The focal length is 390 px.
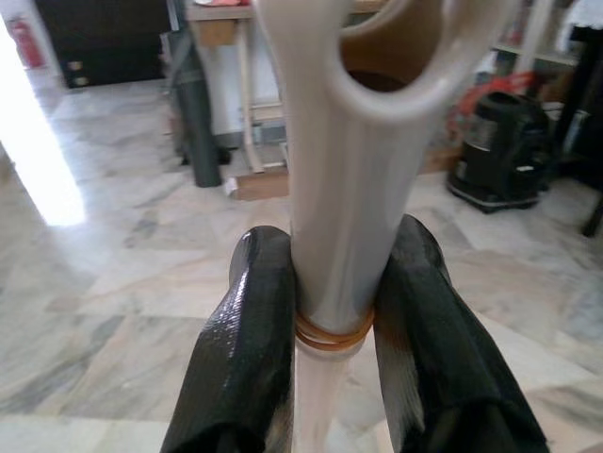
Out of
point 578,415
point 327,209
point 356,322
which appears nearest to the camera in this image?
point 327,209

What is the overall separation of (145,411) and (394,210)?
3.128ft

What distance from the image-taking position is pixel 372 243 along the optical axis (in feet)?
0.231

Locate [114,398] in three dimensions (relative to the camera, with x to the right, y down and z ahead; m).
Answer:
(-0.434, 0.396, 0.866)

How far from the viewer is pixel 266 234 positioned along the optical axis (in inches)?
3.50

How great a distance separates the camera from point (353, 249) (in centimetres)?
7.1

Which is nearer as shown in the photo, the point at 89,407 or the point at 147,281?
the point at 89,407

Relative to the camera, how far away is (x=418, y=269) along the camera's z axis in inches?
2.83

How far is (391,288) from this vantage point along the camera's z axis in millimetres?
73

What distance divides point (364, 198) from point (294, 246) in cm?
2.2

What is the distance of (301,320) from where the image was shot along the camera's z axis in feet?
0.297

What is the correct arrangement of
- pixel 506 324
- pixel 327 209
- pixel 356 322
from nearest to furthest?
pixel 327 209 → pixel 356 322 → pixel 506 324

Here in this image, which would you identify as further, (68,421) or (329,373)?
(68,421)

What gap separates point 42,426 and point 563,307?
1311 millimetres

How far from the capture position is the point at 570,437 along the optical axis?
2.609 ft

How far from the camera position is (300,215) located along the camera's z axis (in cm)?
7.1

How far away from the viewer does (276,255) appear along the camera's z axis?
8.0cm

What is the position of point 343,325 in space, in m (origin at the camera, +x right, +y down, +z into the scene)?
(0.009, 0.023, 0.088)

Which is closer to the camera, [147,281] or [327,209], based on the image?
[327,209]

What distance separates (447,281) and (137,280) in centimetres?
123.2

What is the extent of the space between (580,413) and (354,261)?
40.70 inches

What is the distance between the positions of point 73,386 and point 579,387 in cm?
116.1

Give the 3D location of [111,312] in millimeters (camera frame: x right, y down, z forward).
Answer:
(-541, 247, 1063)
